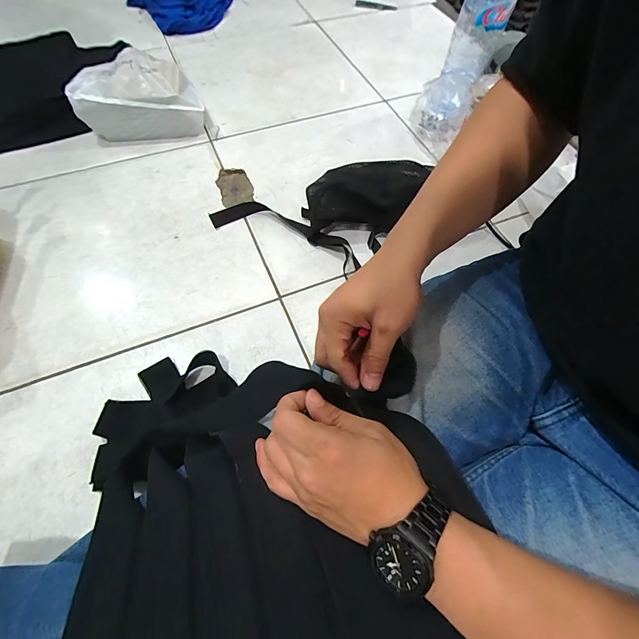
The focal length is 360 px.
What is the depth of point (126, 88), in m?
0.62
